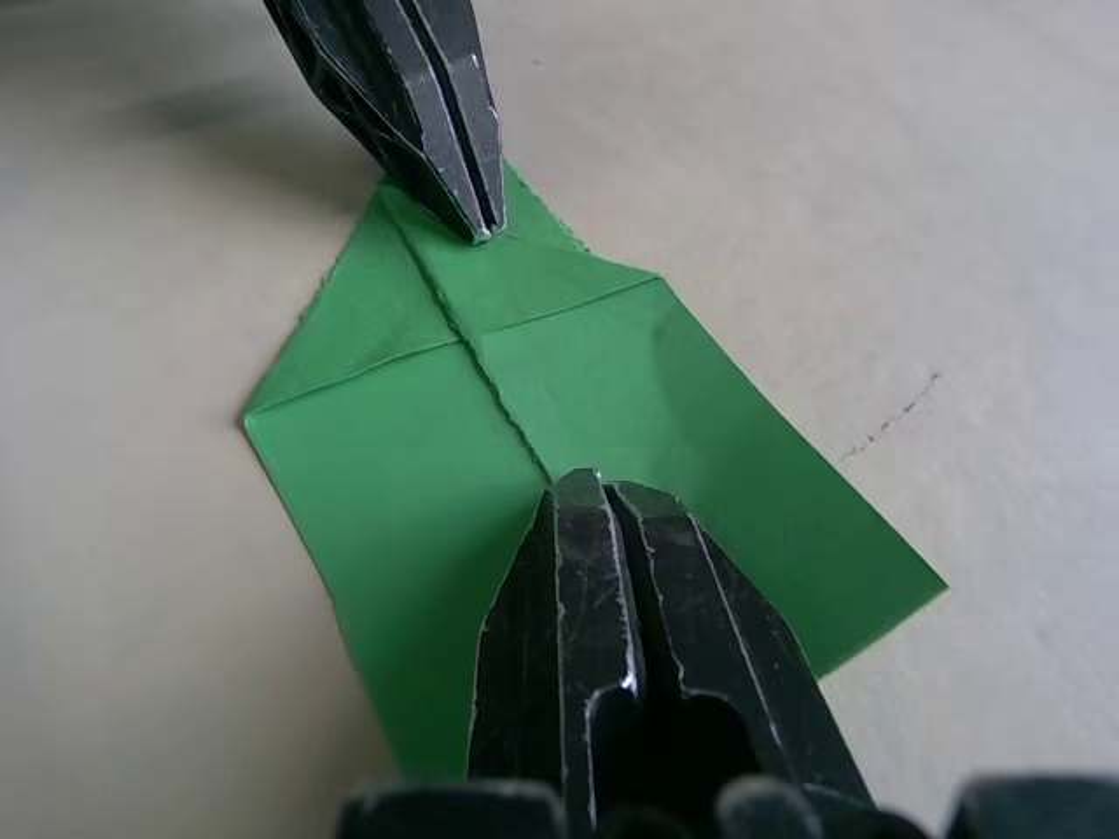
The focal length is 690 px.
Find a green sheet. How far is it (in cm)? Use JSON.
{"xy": [451, 374], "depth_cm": 11.6}
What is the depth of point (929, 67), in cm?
16.8
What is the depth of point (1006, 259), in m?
0.14
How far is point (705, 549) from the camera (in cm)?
7.6
